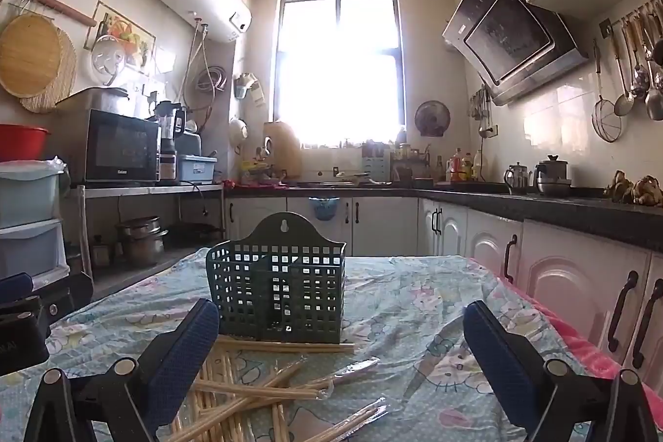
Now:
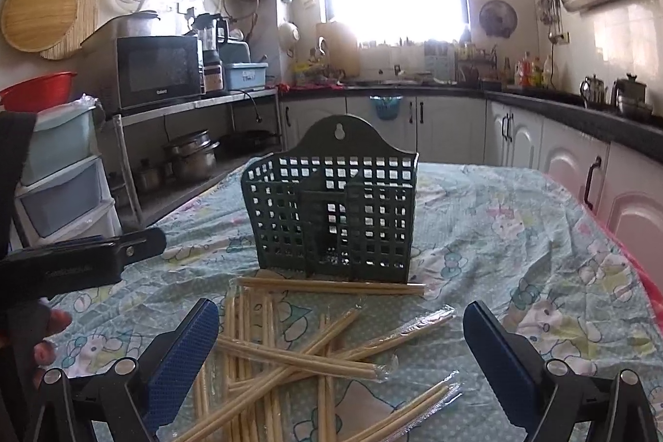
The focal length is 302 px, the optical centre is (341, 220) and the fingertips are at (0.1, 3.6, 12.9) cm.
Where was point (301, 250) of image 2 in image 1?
[252, 319]
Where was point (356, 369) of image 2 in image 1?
[306, 393]
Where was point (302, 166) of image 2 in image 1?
[253, 253]
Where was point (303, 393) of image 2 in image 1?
[260, 417]
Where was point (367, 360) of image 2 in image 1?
[310, 394]
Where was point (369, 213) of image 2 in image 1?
[307, 290]
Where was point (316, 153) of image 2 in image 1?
[265, 243]
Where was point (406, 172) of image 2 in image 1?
[336, 258]
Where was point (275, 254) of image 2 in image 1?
[230, 322]
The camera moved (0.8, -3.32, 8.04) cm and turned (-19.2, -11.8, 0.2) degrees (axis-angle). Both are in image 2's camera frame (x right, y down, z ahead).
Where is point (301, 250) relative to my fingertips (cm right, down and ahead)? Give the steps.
Match in image 1: (252, 319)
Lens distortion: too large to triangulate
Estimated depth: about 31.7 cm
Right of the camera = (x - centre x) * depth / focal length = (301 - 341) * 31.7 / 302 = -4.2 cm
Down from the camera = (y - centre y) * depth / focal length = (250 - 220) * 31.7 / 302 = 3.1 cm
Offset = (right, down, depth) - fingertips = (-4.2, 3.1, 31.7) - (0.1, 3.6, 12.9) = (-4.3, -0.5, 18.8) cm
Would closing now pinch that exact spot? no
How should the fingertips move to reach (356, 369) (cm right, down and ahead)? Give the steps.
Match in image 1: (306, 393)
Lens distortion: too large to triangulate
Estimated depth: about 18.1 cm
Right of the camera: about 0.9 cm
Down from the camera: about 9.9 cm
Offset = (right, down, depth) - fingertips = (0.9, 9.9, 18.1) - (0.1, 3.6, 12.9) = (0.8, 6.3, 5.2) cm
Would closing now pinch that exact spot? no
